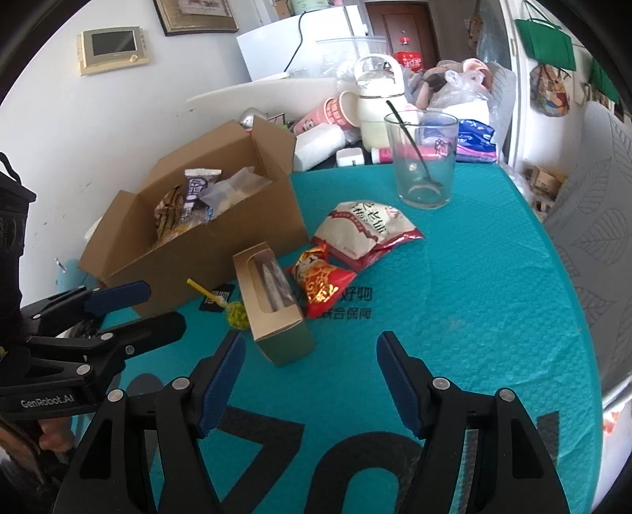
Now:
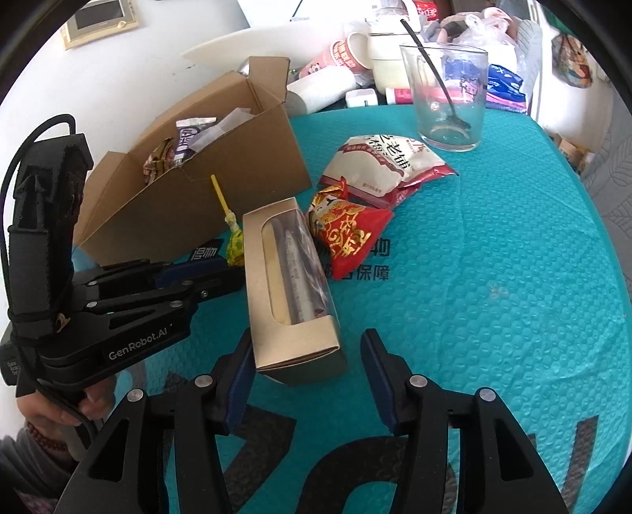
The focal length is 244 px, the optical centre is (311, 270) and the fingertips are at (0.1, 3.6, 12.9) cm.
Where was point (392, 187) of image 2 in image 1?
[366, 252]
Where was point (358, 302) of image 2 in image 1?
[346, 335]
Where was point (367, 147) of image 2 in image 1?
[351, 215]
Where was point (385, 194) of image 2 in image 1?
[359, 257]
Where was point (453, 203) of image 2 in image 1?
[423, 256]
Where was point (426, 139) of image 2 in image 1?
[404, 199]
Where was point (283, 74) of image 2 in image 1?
[289, 147]
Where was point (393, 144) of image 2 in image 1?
[373, 211]
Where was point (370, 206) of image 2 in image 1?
[343, 267]
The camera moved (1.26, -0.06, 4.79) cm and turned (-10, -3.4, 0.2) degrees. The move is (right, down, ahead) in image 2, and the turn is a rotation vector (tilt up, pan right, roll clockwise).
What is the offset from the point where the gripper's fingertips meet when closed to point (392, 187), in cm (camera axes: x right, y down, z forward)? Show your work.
In image 1: (366, 252)
Lens distortion: too large to triangulate
Depth ~ 15.3 cm
Right of the camera ~ 5.6 cm
Down from the camera ~ -5.7 cm
From the fingertips = (right, down, depth) - fingertips = (5.6, -5.7, 15.3) - (0.1, 3.6, 12.9) = (5.5, -9.3, 2.4) cm
If I closed now, would that point be between the fingertips? no
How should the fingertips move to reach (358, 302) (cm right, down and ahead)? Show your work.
In image 1: (346, 335)
Lens distortion: too large to triangulate
Depth ~ 14.3 cm
Right of the camera = (x - centre x) * depth / focal length = (358 - 311) * 14.3 / 244 = 2.8 cm
Down from the camera = (y - centre y) * depth / focal length = (302 - 270) * 14.3 / 244 = 1.9 cm
From the fingertips = (right, down, depth) - fingertips = (2.8, 1.9, 14.3) - (0.1, 3.6, 12.9) = (2.7, -1.7, 1.4) cm
If I closed now, would that point be between the fingertips? no
